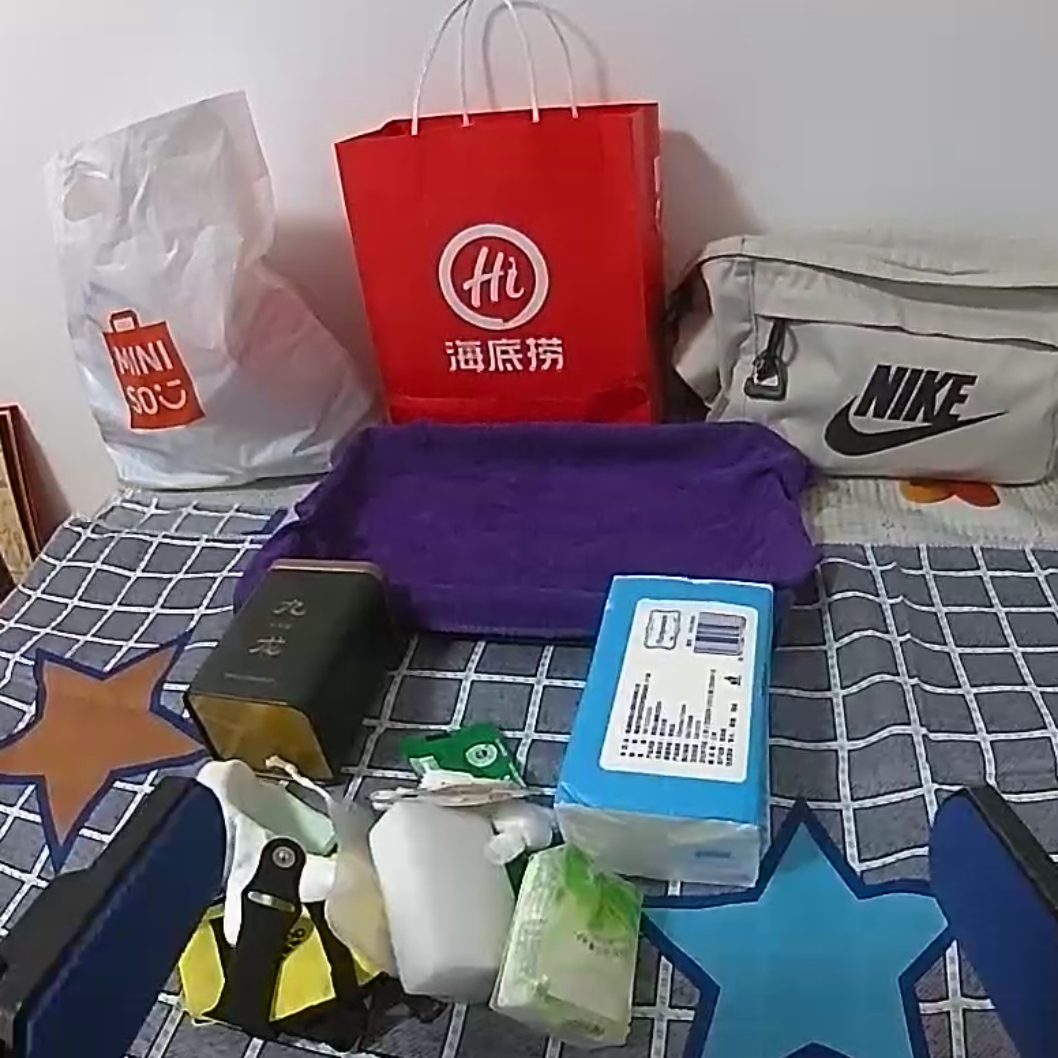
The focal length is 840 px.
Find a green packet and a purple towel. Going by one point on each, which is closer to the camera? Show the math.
Green packet: pixel (565, 982), depth ~ 28.4 cm
Purple towel: pixel (490, 526), depth ~ 60.5 cm
Comparison: 28.4 < 60.5
Closer: green packet
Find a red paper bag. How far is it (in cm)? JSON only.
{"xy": [505, 237], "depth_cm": 58.8}
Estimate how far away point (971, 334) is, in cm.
57.1
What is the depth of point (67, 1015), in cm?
6.3
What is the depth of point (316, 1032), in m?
0.305
